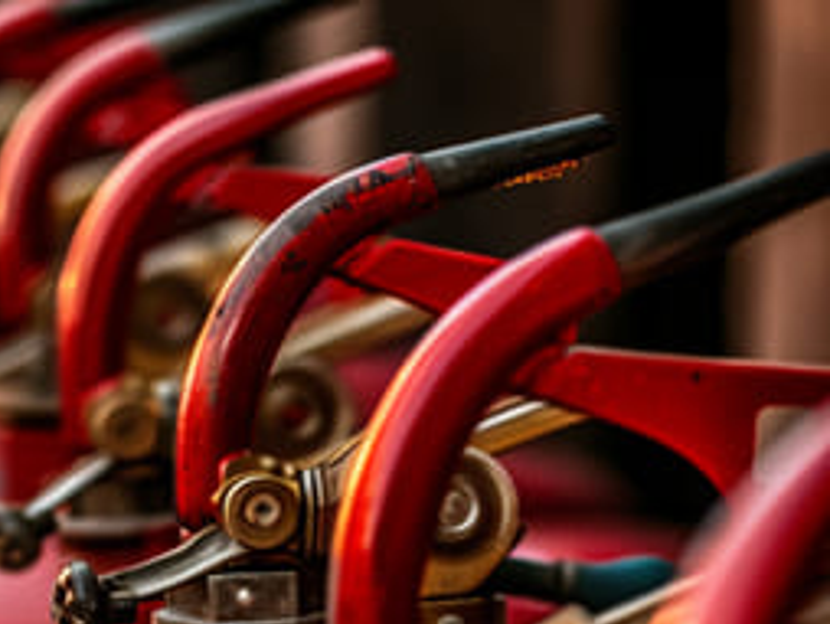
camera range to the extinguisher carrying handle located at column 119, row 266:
1.80 m
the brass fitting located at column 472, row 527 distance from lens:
1.54 m
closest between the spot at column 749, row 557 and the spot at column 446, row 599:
The spot at column 749, row 557
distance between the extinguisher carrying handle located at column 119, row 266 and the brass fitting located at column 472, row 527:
0.30 m
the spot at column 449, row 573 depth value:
1.54 m
